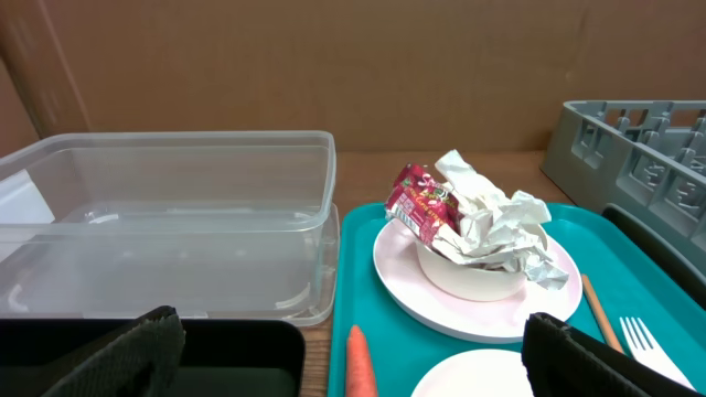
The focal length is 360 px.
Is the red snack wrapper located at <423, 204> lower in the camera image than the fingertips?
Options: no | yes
no
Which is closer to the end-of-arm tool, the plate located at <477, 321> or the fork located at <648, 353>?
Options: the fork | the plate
the plate
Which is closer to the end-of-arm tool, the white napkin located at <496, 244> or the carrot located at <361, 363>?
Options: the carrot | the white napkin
the carrot
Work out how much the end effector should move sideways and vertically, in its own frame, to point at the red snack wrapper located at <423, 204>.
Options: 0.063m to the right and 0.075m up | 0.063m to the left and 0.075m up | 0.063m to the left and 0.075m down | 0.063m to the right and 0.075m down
0.063m to the right and 0.075m down
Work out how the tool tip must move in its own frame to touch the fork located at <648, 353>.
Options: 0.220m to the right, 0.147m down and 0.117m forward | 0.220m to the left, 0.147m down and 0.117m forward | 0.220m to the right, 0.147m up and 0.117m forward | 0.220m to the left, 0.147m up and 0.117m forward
0.220m to the right, 0.147m down and 0.117m forward
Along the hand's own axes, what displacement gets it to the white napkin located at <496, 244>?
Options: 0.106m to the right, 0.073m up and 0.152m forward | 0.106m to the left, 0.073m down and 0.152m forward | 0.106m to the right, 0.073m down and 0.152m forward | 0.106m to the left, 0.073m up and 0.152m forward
0.106m to the right, 0.073m down and 0.152m forward
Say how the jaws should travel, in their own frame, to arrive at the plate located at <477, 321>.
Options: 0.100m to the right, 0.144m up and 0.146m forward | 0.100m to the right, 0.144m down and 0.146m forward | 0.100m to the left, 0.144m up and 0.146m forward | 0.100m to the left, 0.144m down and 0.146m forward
0.100m to the right, 0.144m down and 0.146m forward
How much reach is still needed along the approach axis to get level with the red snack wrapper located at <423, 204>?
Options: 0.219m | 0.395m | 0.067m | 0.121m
0.219m
